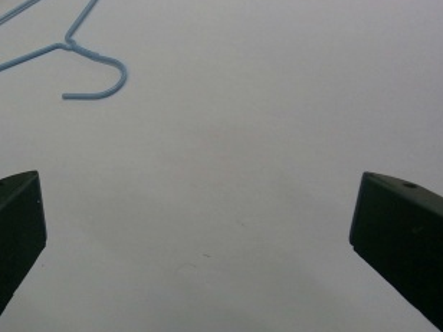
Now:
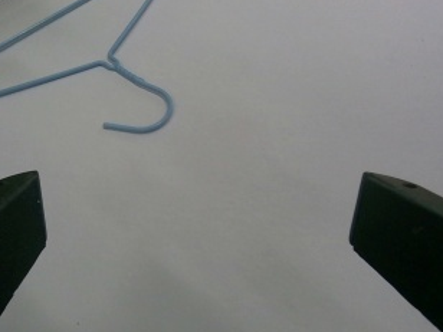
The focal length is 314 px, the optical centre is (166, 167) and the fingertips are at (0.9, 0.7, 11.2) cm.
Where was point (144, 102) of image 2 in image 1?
[100, 73]
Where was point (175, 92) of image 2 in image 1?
[128, 62]
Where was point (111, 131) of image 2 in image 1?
[69, 101]
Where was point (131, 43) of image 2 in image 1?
[87, 26]
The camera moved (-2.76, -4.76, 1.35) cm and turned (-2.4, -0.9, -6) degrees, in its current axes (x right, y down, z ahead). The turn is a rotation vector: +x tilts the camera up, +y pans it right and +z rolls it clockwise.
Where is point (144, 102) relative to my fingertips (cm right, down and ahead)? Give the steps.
Match in image 1: (100, 73)
Lens distortion: small
Corrected for the turn = (100, 73) rotated by (2.4, 0.9, 6) degrees = (115, 53)
Disparity in y = 53 - 102 = -49 px
Pixels from centre = 53 - 167 = -114 px
Depth = (focal length * move down - pixels from centre * move ahead) / disparity = (314 * (-4.76) - (-114) * 1.35) / (-49) = (-1494.64 - (-153.9)) / (-49) = -1340.74 / (-49) = 27.4 cm
Right of the camera = (x - centre x) * depth / focal length = (144 - 166) * 27.4 / 314 = -1.9 cm
Down from the camera = (y - centre y) * depth / focal length = (102 - 167) * 27.4 / 314 = -5.7 cm
Offset = (right, down, depth) - fingertips = (-1.9, -5.7, 27.4) - (0.9, 0.7, 11.2) = (-2.8, -6.4, 16.2) cm
Is that point where the fingertips would close? no
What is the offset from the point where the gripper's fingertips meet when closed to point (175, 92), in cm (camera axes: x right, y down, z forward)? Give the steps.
Match in image 1: (128, 62)
Lens distortion: small
Corrected for the turn = (128, 62) rotated by (2.4, 0.9, 6) degrees = (144, 44)
Disparity in y = 44 - 92 = -48 px
Pixels from centre = 44 - 167 = -123 px
Depth = (focal length * move down - pixels from centre * move ahead) / disparity = (314 * (-4.76) - (-123) * 1.35) / (-48) = (-1494.64 - (-166.05)) / (-48) = -1328.59 / (-48) = 27.7 cm
Right of the camera = (x - centre x) * depth / focal length = (175 - 166) * 27.7 / 314 = 0.8 cm
Down from the camera = (y - centre y) * depth / focal length = (92 - 167) * 27.7 / 314 = -6.6 cm
Offset = (right, down, depth) - fingertips = (0.8, -6.6, 27.7) - (0.9, 0.7, 11.2) = (-0.1, -7.3, 16.5) cm
Is that point where the fingertips would close? no
